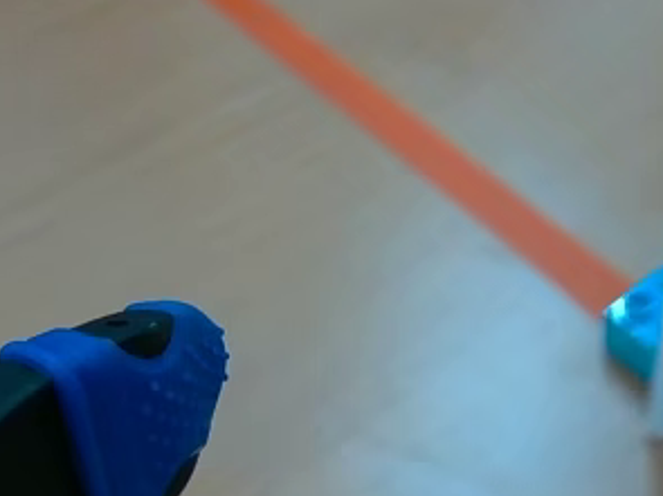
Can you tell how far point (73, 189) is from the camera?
That's 36.5 cm.

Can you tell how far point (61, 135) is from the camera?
That's 38.8 cm.

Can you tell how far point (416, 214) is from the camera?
That's 32.8 cm.

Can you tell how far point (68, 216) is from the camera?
That's 35.6 cm.

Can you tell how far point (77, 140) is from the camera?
That's 38.5 cm.

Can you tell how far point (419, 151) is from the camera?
That's 34.9 cm.

